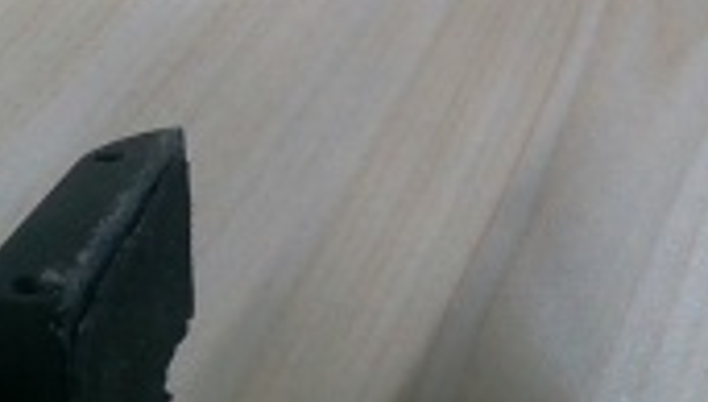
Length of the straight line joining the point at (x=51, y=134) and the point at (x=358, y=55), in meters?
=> About 0.049 m
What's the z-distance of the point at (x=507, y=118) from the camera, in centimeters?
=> About 14.5 cm
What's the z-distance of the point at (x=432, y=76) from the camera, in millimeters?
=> About 146 mm
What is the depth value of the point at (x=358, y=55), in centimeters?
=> About 14.6 cm
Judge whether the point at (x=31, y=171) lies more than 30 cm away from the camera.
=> Nope
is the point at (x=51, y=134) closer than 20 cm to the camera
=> Yep
